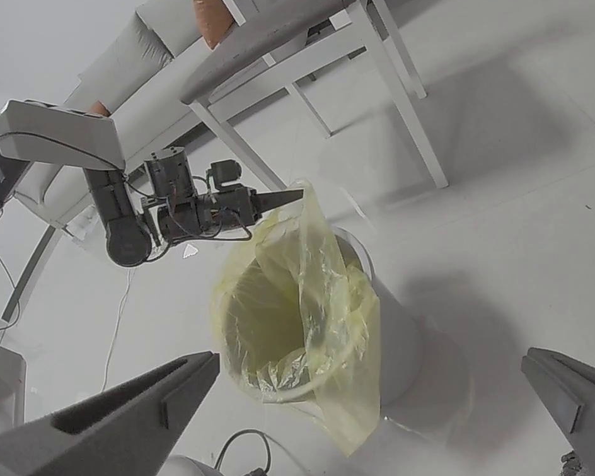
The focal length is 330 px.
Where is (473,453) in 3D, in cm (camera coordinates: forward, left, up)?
(36.9, -22.4, -30.8)

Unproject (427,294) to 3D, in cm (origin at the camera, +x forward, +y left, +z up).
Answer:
(54.4, -22.4, -10.3)

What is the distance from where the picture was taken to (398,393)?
0.47 meters

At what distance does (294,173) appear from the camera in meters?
1.03

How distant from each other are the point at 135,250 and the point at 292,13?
410mm

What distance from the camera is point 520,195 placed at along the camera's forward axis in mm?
511

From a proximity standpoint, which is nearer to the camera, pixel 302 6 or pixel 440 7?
pixel 302 6

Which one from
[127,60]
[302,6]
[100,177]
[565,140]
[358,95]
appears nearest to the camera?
[100,177]

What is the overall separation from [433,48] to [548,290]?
3.137 ft

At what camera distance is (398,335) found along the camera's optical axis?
0.43 m

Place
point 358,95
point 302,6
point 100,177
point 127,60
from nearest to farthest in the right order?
point 100,177
point 302,6
point 358,95
point 127,60

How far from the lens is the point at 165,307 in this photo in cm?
106.9

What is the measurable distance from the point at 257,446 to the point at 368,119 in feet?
2.96

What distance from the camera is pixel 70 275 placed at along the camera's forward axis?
2.03 m

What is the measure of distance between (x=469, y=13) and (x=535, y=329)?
1207 millimetres

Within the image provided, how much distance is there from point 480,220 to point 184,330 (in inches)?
32.55

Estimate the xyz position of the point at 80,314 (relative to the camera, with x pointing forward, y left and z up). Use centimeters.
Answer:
(153.0, 109.2, -40.1)

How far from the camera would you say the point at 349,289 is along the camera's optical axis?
0.34 metres

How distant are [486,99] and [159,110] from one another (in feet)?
4.99

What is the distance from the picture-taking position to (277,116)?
139.9cm

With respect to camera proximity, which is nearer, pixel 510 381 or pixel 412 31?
pixel 510 381

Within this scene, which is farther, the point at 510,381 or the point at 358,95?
the point at 358,95

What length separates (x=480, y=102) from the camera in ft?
2.27
